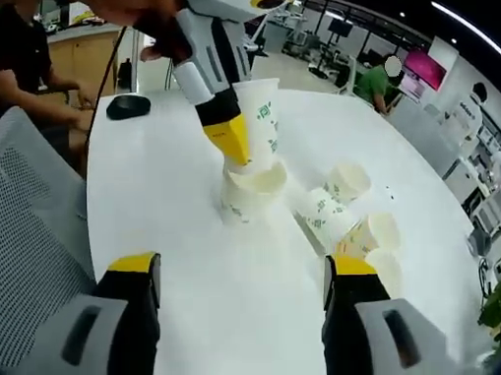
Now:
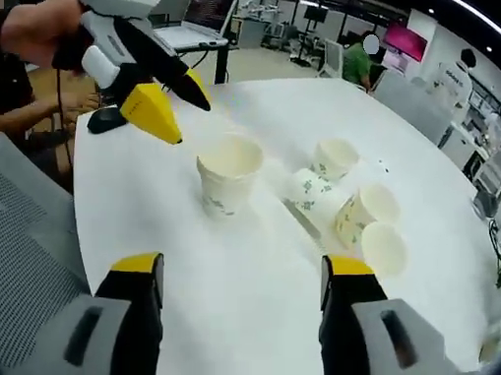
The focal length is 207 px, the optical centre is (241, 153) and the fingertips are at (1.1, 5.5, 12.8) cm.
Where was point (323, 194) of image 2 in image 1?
[334, 215]
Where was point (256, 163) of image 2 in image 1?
[281, 180]
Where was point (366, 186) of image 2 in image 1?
[375, 213]
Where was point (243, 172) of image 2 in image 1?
[268, 190]
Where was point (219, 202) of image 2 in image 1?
[239, 210]
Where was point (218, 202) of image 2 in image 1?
[237, 210]
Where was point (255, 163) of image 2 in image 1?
[280, 180]
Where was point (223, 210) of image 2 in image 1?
[241, 217]
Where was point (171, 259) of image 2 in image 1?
[181, 258]
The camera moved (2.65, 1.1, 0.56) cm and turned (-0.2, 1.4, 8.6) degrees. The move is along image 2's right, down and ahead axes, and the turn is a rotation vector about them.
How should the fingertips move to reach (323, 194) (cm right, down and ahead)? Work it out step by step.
In image 1: (334, 215)
Lens distortion: too large to triangulate
Depth ~ 25.0 cm
Right of the camera ~ 10.6 cm
Down from the camera ~ 5.3 cm
Offset = (right, down, depth) - fingertips = (10.6, 5.3, 25.0) - (1.1, 5.5, 12.8) = (9.5, -0.2, 12.2) cm
Between the fingers? no
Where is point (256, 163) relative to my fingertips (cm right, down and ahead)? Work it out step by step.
In image 1: (281, 180)
Lens distortion: small
Without the rotation = (281, 180) rotated by (0.2, -1.4, -8.6) degrees = (279, 173)
Shift in x = 279 - 256 = 23 px
Pixels from centre = 279 - 241 = 38 px
Depth = (focal length * move right - pixels from centre * move ahead) / shift = (207 * 2.65 - 38 * 0.56) / 23 = (548.55 - 21.28) / 23 = 527.27 / 23 = 22.9 cm
Right of the camera = (x - centre x) * depth / focal length = (256 - 241) * 22.9 / 207 = 1.7 cm
Down from the camera = (y - centre y) * depth / focal length = (163 - 153) * 22.9 / 207 = 1.1 cm
Offset = (right, down, depth) - fingertips = (1.7, 1.1, 22.9) - (1.1, 5.5, 12.8) = (0.6, -4.4, 10.1) cm
Between the fingers? no
